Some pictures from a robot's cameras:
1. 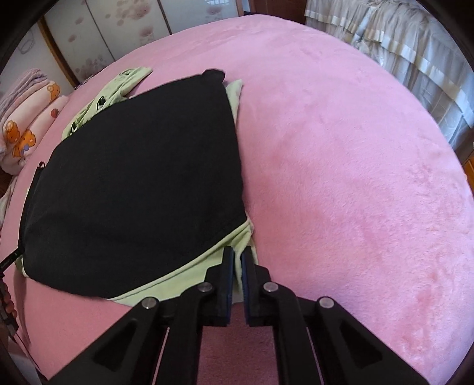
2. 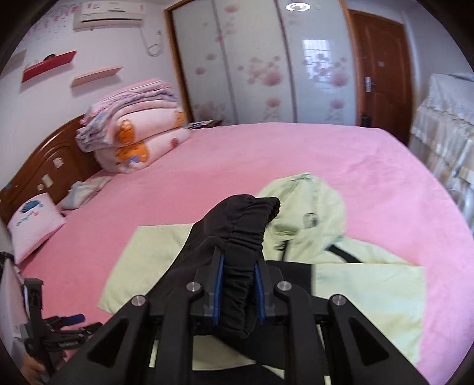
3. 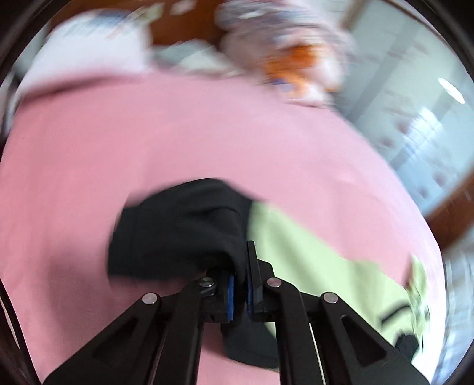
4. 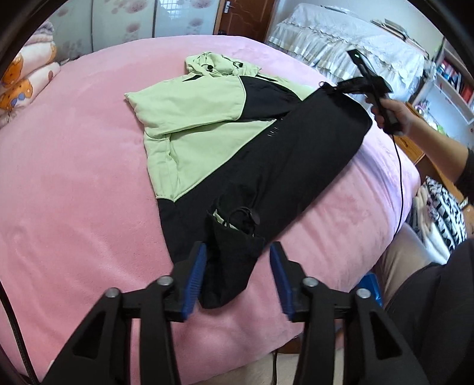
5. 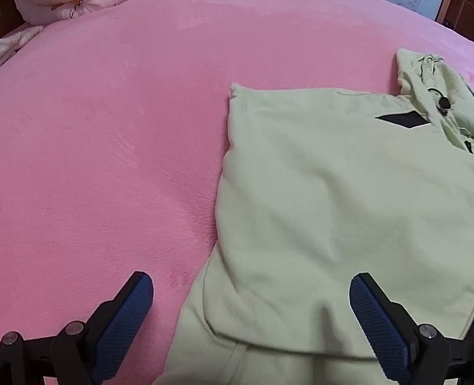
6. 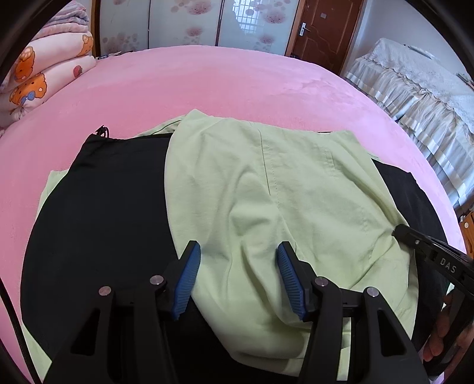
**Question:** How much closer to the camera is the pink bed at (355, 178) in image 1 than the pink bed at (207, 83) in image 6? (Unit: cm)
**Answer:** 22.3cm

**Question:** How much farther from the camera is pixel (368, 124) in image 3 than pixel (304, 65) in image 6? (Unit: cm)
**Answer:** 57.2cm

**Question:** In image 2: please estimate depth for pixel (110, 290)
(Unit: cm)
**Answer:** around 28.9cm

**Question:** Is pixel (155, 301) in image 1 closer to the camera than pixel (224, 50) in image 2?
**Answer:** yes

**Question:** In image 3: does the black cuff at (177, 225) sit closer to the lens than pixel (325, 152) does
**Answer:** yes

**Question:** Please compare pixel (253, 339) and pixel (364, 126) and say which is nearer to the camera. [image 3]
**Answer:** pixel (253, 339)

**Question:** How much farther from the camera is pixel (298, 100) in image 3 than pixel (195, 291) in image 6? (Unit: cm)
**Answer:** 58.7cm

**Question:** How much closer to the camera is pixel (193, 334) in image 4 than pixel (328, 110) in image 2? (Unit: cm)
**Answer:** 135.9cm

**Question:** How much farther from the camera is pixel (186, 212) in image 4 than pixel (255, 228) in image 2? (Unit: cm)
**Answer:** 8.2cm

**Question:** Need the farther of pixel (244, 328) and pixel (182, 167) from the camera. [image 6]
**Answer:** pixel (182, 167)

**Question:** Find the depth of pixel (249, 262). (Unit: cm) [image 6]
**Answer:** around 10.8cm

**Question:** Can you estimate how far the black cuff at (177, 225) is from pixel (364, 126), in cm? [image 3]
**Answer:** around 199.3cm

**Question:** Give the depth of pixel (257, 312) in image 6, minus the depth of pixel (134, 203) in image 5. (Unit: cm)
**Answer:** -8.1cm

